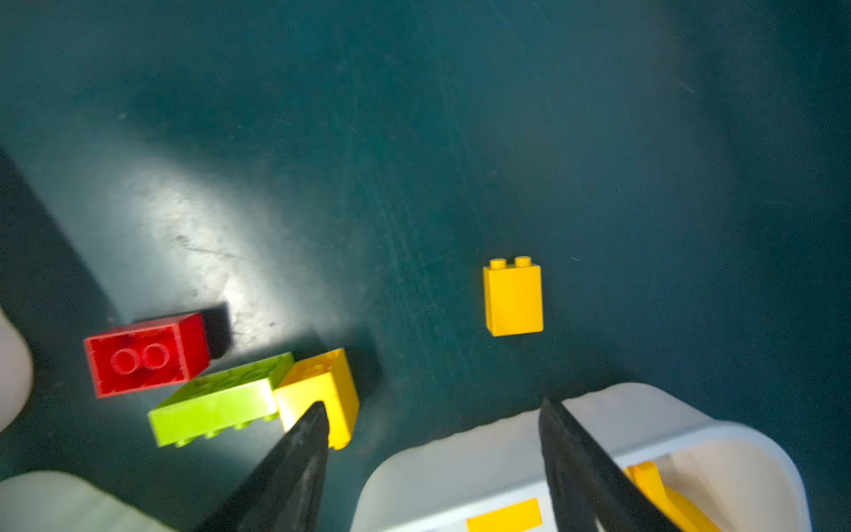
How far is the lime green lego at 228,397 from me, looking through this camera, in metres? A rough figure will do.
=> 0.16
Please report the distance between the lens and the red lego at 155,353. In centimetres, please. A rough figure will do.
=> 17
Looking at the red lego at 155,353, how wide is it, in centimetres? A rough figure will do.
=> 3
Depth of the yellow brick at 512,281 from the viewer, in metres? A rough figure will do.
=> 0.18
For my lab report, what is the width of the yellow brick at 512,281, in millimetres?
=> 34
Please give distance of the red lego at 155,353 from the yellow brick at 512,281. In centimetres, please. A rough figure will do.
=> 21
